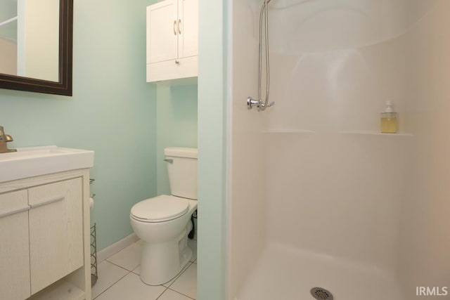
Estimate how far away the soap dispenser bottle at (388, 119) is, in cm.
126.8
